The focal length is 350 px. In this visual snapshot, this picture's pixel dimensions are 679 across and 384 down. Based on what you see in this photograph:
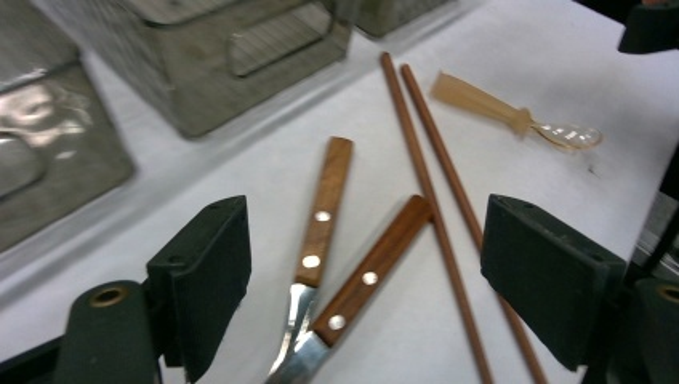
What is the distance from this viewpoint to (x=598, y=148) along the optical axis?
0.901 ft

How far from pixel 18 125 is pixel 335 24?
18.3 centimetres

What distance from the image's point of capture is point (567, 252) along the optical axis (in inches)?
2.73

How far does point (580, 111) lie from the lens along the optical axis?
0.297m

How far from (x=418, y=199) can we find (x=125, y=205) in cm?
16.0

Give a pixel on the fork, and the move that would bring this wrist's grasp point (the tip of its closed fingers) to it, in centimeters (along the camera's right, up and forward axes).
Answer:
(316, 240), offset (-2.1, -1.7, 6.4)

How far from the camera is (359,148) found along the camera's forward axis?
232 millimetres

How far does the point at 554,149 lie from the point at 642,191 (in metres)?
0.069

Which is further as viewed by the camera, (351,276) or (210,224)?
(351,276)

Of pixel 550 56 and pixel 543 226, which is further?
pixel 550 56

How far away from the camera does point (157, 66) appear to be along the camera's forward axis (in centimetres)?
17.1

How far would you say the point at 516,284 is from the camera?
0.085 m

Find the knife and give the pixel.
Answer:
(364, 277)

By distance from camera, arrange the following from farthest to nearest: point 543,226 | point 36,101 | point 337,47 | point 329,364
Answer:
1. point 337,47
2. point 329,364
3. point 36,101
4. point 543,226

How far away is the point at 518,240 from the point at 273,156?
0.528ft

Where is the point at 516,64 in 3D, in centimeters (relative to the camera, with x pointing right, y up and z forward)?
(16.4, 11.8, 32.0)

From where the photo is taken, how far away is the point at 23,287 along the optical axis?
0.153 m

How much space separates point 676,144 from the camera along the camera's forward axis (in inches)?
11.58

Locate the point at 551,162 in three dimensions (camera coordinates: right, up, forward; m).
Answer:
(0.157, 0.022, 0.256)
